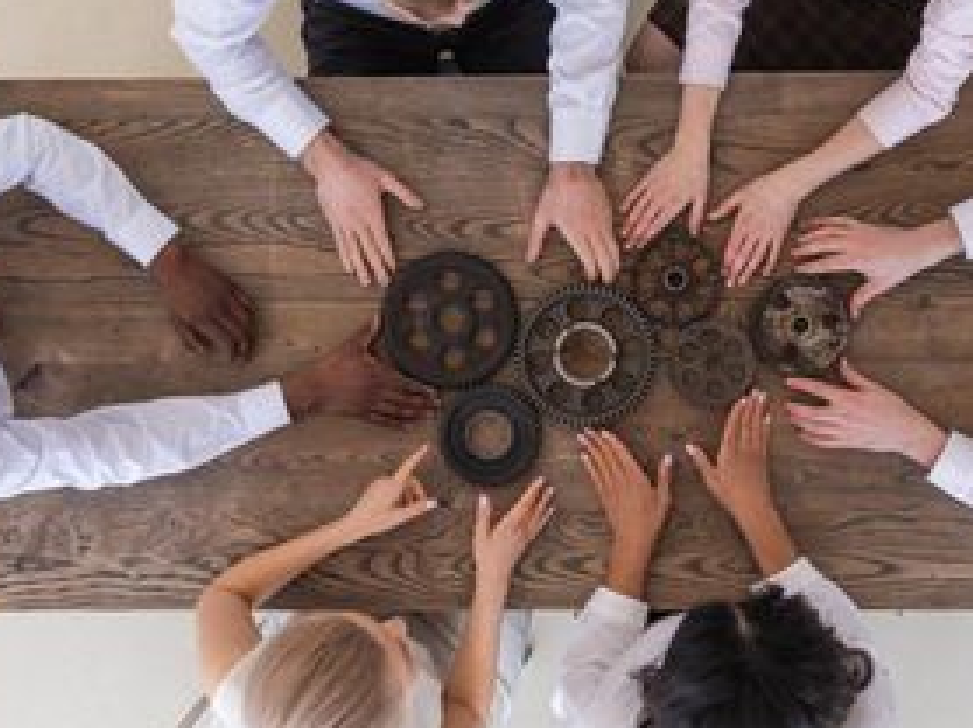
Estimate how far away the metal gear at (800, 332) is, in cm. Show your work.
Edge pixels: (748, 326), (852, 326)
Actual span ≈ 13.3 cm
Span in pixels = 852 - 748 = 104 px
Focal length ≈ 1210 px
Depth = focal length * actual span / span in pixels = 1210 * 13.3 / 104 = 154.7 cm
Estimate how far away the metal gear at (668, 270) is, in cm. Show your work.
Edge pixels: (650, 242), (709, 318)
Actual span ≈ 12.3 cm
Span in pixels = sqrt((709 - 650)^2 + (318 - 242)^2) = 96 px
Depth = focal length * actual span / span in pixels = 1210 * 12.3 / 96 = 155.0 cm
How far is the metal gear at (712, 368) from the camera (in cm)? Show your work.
Edge pixels: (667, 369), (757, 369)
Actual span ≈ 11.5 cm
Span in pixels = 757 - 667 = 90 px
Depth = focal length * actual span / span in pixels = 1210 * 11.5 / 90 = 154.6 cm
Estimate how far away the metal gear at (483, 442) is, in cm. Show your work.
Edge pixels: (492, 381), (492, 490)
Actual span ≈ 13.8 cm
Span in pixels = 490 - 381 = 109 px
Depth = focal length * actual span / span in pixels = 1210 * 13.8 / 109 = 153.2 cm
